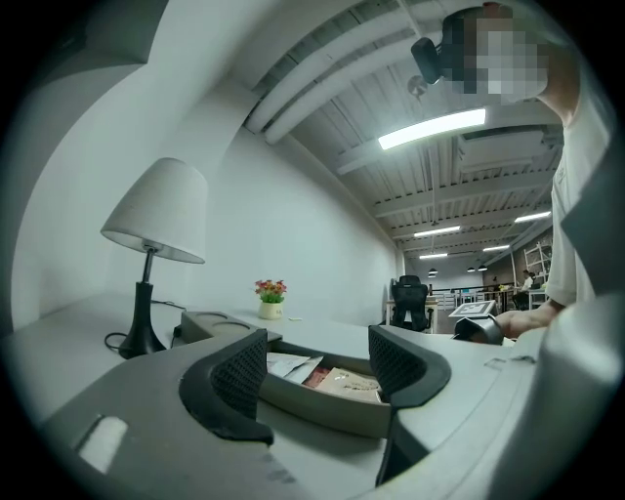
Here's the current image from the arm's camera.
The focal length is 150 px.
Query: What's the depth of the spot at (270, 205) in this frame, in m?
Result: ~1.337 meters
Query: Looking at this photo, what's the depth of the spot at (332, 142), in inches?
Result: ~73.7 inches
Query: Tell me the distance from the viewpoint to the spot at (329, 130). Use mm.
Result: ~1690 millimeters
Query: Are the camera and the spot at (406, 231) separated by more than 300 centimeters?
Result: yes
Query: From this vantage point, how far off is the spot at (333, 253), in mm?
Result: ~1980 millimeters
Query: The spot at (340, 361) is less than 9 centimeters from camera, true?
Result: no
